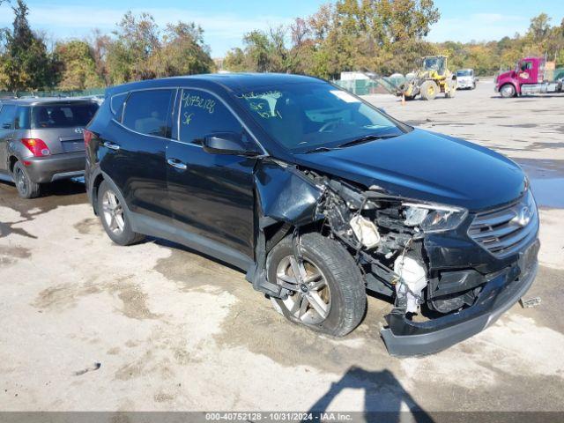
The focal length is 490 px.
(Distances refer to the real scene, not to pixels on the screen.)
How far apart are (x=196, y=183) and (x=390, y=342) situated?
7.01ft

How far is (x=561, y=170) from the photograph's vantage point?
865 centimetres

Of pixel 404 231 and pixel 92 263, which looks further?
pixel 92 263

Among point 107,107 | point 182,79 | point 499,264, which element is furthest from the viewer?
point 107,107

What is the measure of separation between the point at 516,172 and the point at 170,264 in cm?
350

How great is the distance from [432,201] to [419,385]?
45.8 inches

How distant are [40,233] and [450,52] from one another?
273ft

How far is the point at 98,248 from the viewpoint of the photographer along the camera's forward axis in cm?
596

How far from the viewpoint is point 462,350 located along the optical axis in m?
3.42

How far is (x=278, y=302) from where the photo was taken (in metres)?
3.89

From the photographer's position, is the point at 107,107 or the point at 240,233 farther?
the point at 107,107

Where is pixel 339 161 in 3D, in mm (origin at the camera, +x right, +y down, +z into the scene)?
(413, -356, 3486)

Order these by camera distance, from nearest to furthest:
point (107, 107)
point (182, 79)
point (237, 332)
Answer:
point (237, 332)
point (182, 79)
point (107, 107)

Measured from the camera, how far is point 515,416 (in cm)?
277

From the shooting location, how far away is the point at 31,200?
8.55 meters

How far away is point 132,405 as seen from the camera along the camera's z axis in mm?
3057

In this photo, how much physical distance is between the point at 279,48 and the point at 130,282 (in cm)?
5277

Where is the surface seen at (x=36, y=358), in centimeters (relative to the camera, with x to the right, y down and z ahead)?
(-184, 110, 365)

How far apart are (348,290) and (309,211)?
600mm

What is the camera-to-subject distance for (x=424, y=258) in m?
3.08

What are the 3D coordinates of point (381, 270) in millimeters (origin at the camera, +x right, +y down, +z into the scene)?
(685, 411, 3365)

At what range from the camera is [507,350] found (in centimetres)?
340

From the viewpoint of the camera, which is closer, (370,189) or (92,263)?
(370,189)
